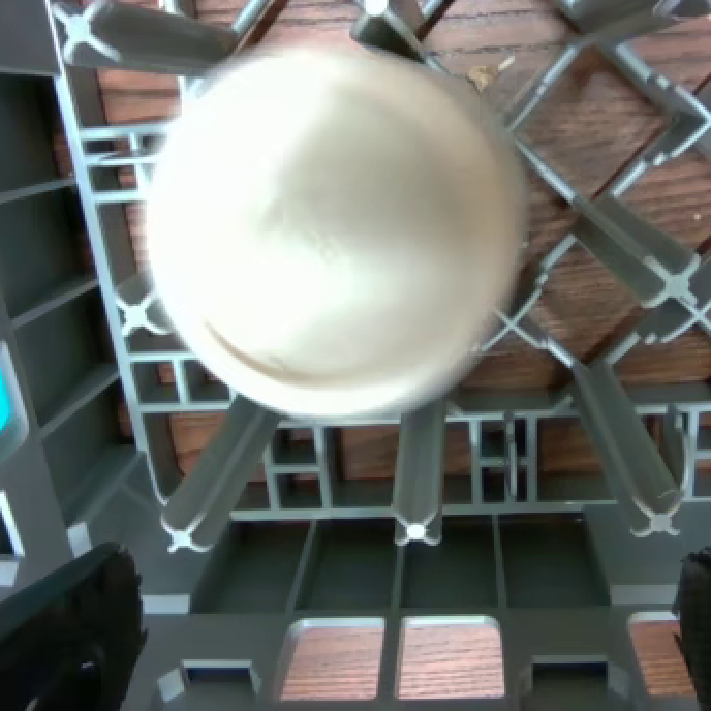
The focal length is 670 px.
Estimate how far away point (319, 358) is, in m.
0.105
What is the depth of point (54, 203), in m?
0.195
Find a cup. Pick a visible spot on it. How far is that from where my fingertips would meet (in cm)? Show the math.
Where the fingertips would meet: at (407, 582), depth ≈ 9.5 cm
Cup: at (333, 228), depth ≈ 9.8 cm
Forward = object depth - fingertip depth = 9.8 - 9.5 = 0.3 cm
Right of the fingertips ≈ -1.1 cm
Down from the fingertips ≈ -5.1 cm
Distance = sqrt(forward^2 + right^2 + down^2) = sqrt(0.3^2 + (-1.1)^2 + (-5.1)^2) = 5.2 cm
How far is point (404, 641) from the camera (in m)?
0.188
